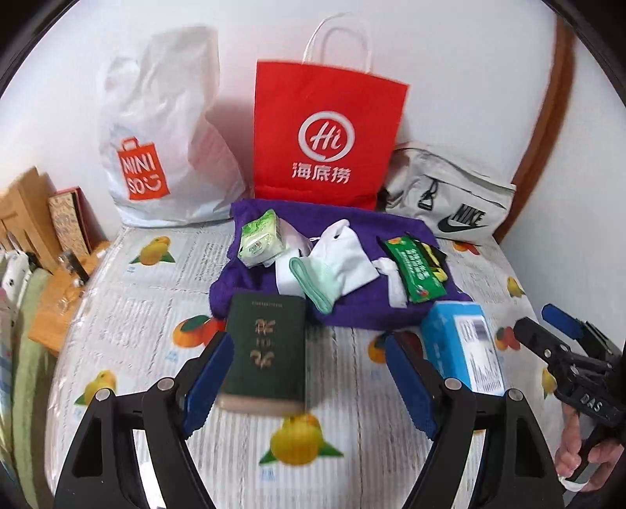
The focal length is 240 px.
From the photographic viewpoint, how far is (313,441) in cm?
20.7

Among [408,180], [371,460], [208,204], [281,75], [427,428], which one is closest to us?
[427,428]

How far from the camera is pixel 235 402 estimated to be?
173 millimetres

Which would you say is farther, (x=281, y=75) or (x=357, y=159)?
(x=357, y=159)

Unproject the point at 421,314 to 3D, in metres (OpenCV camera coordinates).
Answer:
(0.152, 0.057, 0.297)

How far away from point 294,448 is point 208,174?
37.0cm

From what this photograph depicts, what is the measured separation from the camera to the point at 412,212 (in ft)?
1.41

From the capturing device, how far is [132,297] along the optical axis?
0.911ft

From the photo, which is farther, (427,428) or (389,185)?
(389,185)

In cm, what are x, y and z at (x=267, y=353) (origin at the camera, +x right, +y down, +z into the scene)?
(-3.8, 7.3, 20.6)

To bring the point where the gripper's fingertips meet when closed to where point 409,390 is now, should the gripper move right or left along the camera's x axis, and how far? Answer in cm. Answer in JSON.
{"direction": "right", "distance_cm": 4.0}

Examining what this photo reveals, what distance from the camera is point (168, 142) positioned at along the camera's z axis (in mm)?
237

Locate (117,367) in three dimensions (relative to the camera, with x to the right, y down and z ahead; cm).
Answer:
(-24.0, 11.9, 21.1)

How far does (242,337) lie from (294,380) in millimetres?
62

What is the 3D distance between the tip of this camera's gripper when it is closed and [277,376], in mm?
88

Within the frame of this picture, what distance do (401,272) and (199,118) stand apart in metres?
0.36

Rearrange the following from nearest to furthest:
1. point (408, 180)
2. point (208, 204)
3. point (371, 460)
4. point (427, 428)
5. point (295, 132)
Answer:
point (427, 428) → point (371, 460) → point (295, 132) → point (208, 204) → point (408, 180)

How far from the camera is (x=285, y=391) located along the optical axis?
0.19 m

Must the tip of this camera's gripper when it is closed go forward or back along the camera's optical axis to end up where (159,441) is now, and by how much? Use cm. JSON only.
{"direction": "back", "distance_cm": 8.5}

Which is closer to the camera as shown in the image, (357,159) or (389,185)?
(357,159)

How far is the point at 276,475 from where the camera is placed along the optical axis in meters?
0.18

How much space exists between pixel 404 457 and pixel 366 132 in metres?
0.45

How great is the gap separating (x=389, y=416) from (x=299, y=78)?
45.4cm

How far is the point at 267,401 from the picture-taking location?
17.8 centimetres

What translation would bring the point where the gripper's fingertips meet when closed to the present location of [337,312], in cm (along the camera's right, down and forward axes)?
(3.3, 1.2, 14.5)

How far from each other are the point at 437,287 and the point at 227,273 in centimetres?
28.8

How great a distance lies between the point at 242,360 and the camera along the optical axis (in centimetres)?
19.8
